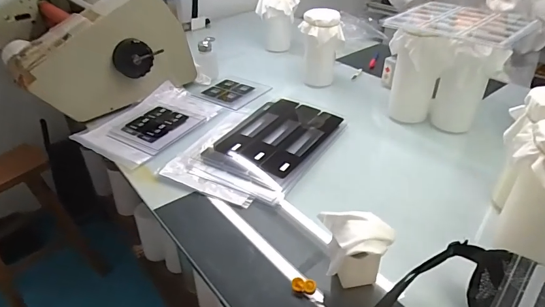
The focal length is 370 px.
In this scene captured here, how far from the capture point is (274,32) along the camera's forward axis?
139.8cm

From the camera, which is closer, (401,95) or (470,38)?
(470,38)

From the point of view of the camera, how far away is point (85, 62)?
0.913 metres

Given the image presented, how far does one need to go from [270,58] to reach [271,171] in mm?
716

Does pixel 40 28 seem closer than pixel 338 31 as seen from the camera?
No

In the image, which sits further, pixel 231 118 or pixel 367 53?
pixel 367 53

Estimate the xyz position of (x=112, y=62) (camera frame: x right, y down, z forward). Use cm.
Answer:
(-41.3, -23.5, 95.5)

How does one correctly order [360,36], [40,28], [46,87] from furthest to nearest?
[360,36] > [40,28] > [46,87]

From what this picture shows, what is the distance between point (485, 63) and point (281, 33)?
30.14 inches

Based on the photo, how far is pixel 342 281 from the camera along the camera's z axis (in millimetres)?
555

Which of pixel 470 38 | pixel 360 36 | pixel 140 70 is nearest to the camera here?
pixel 470 38

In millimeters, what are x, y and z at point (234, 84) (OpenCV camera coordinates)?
(-119, -215, 1153)

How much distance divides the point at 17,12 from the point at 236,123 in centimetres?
88.7

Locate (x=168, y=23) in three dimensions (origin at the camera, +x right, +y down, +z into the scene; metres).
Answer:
(-0.287, -0.360, 1.026)

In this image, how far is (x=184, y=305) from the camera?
4.197ft

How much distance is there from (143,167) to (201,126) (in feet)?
0.630

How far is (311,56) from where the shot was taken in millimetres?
1084

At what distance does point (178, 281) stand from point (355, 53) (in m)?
1.040

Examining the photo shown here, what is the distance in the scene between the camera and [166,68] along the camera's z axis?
1.057 metres

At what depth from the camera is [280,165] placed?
2.558 ft

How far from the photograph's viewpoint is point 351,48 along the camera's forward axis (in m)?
1.402

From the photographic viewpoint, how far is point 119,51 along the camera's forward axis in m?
0.941

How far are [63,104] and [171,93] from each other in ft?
0.936
